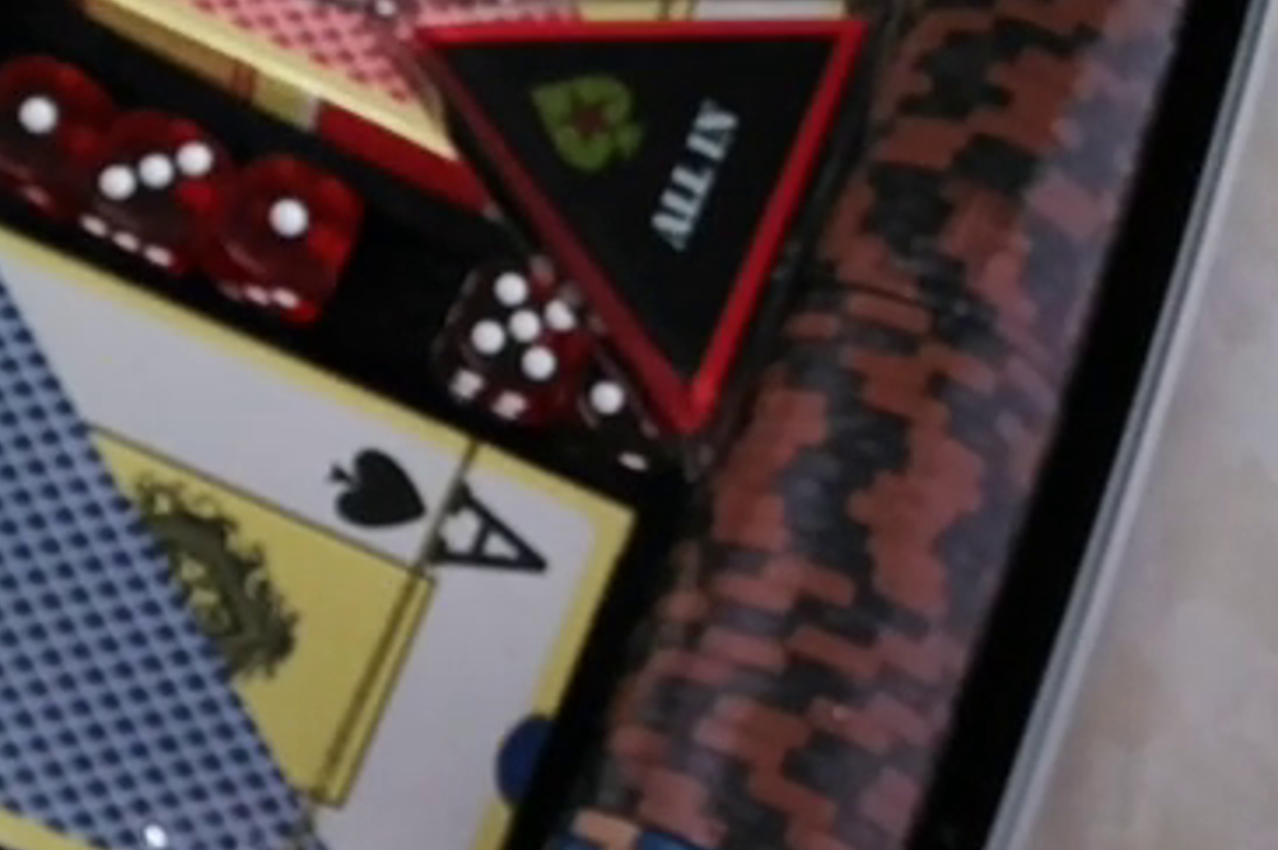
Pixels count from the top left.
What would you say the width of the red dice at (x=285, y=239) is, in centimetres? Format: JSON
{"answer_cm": 1.6}
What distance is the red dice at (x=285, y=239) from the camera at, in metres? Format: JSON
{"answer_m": 0.213}
